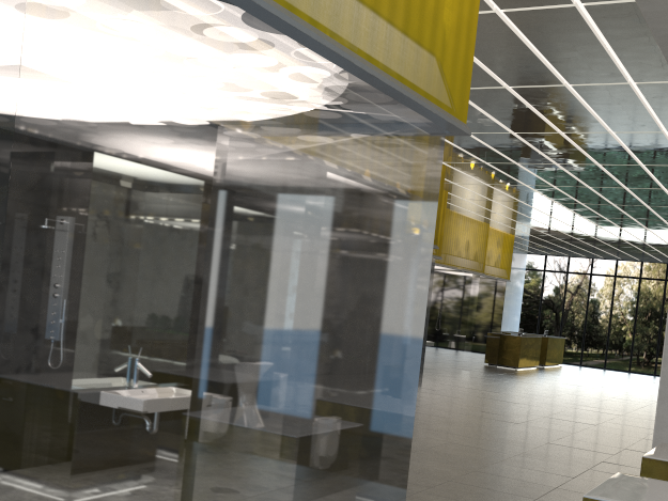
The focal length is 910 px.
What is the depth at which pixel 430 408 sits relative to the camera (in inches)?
879

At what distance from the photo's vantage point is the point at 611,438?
818 inches

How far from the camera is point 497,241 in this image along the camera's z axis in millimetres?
39972

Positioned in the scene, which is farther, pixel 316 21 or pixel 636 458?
pixel 636 458

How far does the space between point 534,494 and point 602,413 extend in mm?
13760

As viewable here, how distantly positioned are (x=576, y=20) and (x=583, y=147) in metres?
8.39

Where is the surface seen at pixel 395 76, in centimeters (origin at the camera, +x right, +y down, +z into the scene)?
(39, -114, 625)

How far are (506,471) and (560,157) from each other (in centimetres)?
833

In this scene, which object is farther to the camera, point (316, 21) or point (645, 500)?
point (645, 500)

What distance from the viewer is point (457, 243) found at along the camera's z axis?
3444cm

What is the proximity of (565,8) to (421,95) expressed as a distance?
479 cm

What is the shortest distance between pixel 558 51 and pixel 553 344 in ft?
121

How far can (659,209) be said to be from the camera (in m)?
28.3

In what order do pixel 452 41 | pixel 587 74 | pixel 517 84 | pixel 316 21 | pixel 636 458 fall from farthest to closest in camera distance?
pixel 636 458 → pixel 517 84 → pixel 587 74 → pixel 452 41 → pixel 316 21

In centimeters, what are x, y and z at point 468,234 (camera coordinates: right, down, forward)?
(491, -55, 3547)

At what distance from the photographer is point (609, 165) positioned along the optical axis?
2113 cm

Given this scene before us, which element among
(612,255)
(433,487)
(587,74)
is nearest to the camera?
(433,487)

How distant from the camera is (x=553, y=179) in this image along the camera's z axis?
24.1 m

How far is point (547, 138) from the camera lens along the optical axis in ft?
60.9

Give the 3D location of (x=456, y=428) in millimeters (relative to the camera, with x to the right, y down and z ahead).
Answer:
(2456, 3678, 19137)

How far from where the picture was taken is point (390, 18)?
610 centimetres

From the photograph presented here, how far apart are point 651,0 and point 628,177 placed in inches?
572

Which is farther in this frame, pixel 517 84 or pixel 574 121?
pixel 574 121
